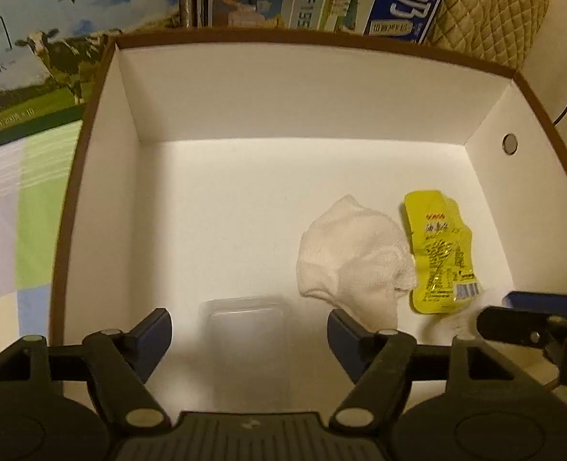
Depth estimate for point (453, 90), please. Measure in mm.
Approximately 273 millimetres.

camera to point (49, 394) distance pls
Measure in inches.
Approximately 2.3 inches.

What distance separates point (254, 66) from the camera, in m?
Approximately 0.234 metres.

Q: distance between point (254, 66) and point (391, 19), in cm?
Approximately 23.3 centimetres.

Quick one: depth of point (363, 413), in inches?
Approximately 2.5 inches.

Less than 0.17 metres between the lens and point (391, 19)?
No.

